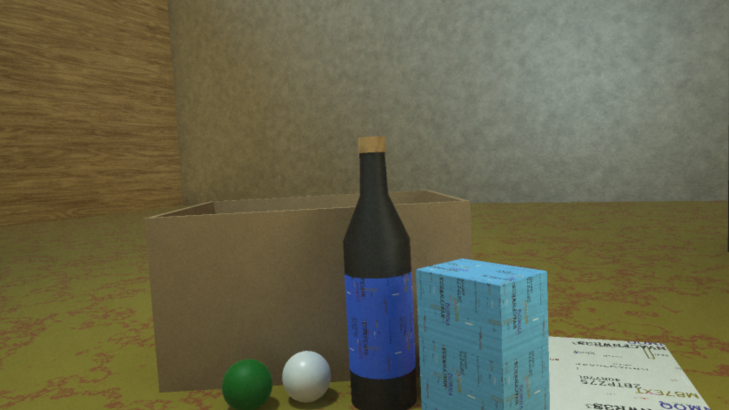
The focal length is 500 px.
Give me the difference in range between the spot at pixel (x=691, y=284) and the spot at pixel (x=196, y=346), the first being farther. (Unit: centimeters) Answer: 39.3
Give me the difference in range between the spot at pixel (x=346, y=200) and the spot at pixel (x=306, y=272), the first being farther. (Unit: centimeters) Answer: 28.8
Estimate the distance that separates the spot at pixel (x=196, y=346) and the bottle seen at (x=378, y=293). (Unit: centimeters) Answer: 25.5
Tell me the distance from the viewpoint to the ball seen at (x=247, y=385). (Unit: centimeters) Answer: 53.5
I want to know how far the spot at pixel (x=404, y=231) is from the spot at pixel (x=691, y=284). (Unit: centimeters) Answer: 77.5
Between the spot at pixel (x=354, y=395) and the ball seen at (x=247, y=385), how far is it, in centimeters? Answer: 11.9
